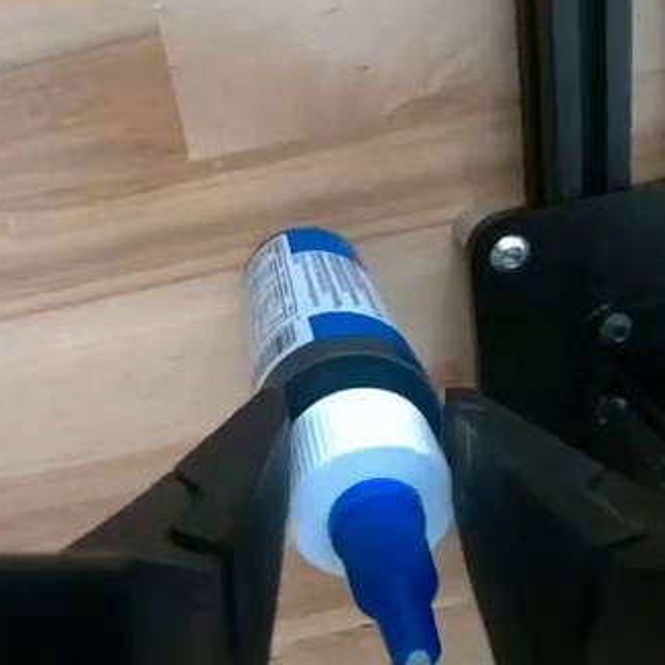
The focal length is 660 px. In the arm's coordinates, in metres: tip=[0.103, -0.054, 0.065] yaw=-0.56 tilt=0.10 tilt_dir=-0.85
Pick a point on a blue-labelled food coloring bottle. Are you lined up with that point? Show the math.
Blue-labelled food coloring bottle: at (330, 373)
Where the gripper would land: (367, 413)
Gap right in the image ~ -0.006 m
Gap up in the image ~ 0.007 m
Image right, in the arm's axes = (cos(yaw), sin(yaw)) = (cos(-0.56), sin(-0.56)) = (0.847, -0.531)
Image up, in the arm's axes = (-sin(yaw), cos(yaw)) = (0.531, 0.847)
Move = gap right * image right + gap up * image up = -0.006 * (0.847, -0.531) + 0.007 * (0.531, 0.847) = (-0.001, 0.009) m
Target = tip + move = (0.103, -0.054) + (-0.001, 0.009) = (0.102, -0.045) m
Length of the move = sqrt((-0.001)**2 + 0.009**2) = 0.009 m
Lined up (within 0.02 m)? 0.009 < 0.02, so yes
